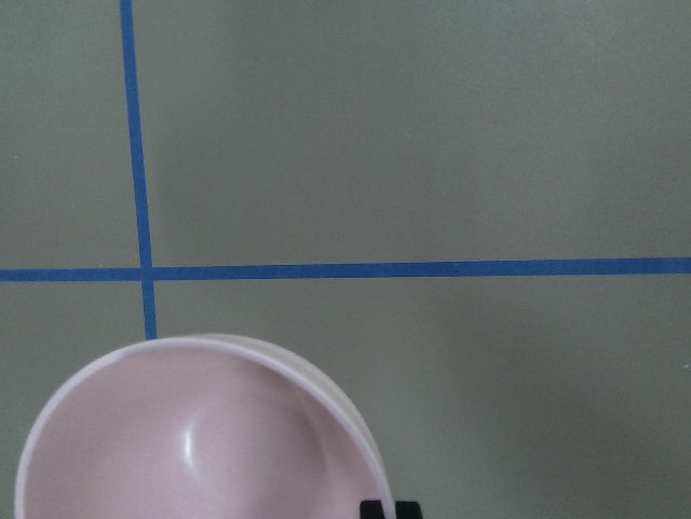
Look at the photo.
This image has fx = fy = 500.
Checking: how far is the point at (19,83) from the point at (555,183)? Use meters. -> 0.404 m
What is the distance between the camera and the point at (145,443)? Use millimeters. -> 202 mm
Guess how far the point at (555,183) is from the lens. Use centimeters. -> 31.3 cm
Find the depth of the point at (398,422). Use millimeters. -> 347 mm
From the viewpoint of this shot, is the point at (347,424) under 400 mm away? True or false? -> true
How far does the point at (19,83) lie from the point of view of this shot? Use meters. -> 0.388 m
